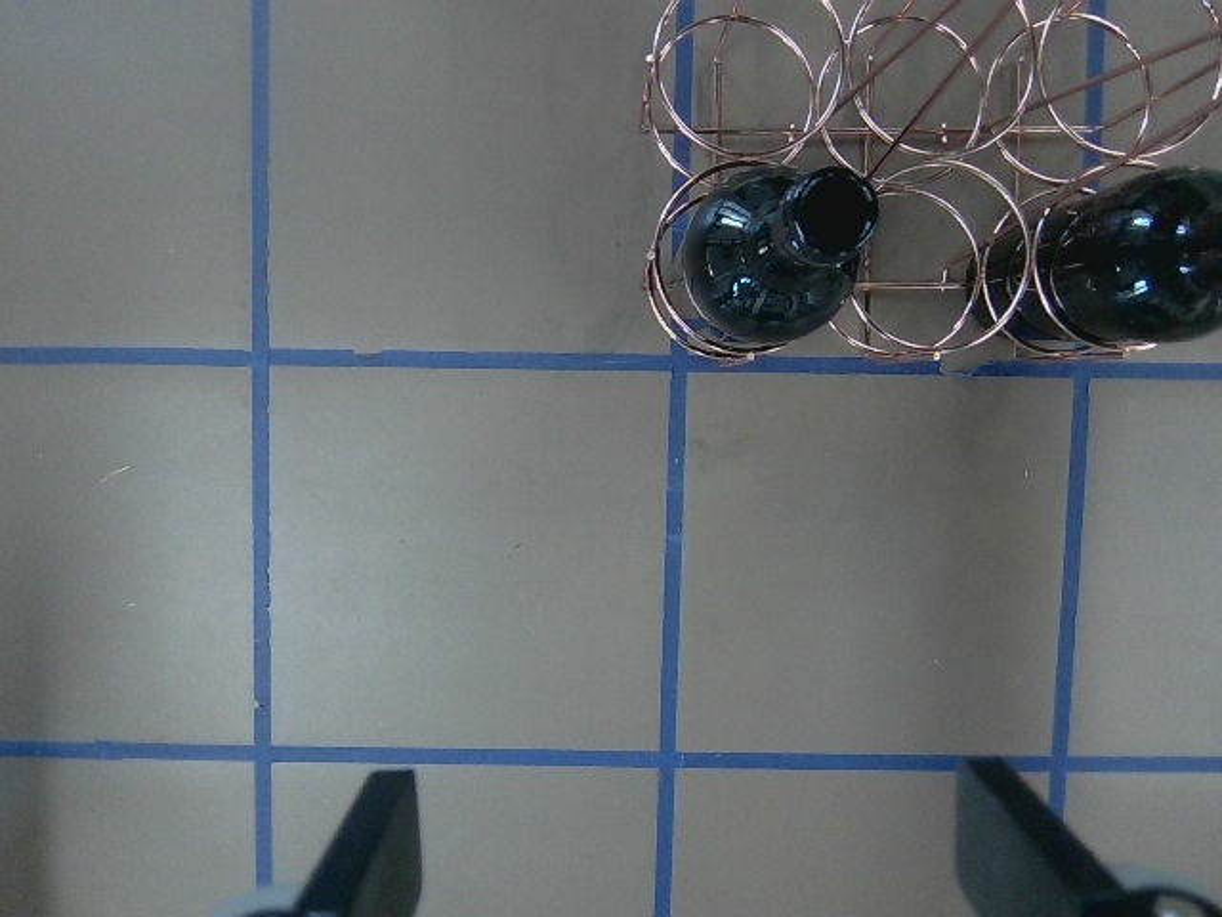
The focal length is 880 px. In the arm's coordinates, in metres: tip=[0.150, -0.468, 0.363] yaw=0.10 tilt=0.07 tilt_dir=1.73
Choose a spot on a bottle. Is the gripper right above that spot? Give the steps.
Bottle: at (774, 239)
Spot straight below the gripper: (641, 544)
Error right in the image ≈ 0.042 m
Error up in the image ≈ 0.127 m
Image right, in the arm's axes = (cos(yaw), sin(yaw)) = (cos(0.10), sin(0.10)) = (0.995, 0.100)
Image up, in the arm's axes = (-sin(yaw), cos(yaw)) = (-0.100, 0.995)
Move = error right × image right + error up × image up = 0.042 × (0.995, 0.100) + 0.127 × (-0.100, 0.995) = (0.029, 0.131) m
Target = tip + move = (0.150, -0.468) + (0.029, 0.131) = (0.179, -0.337) m
Length of the move = √(0.029² + 0.131²) = 0.134 m
Lined up (within 0.02 m)? 0.134 ≥ 0.02, so no
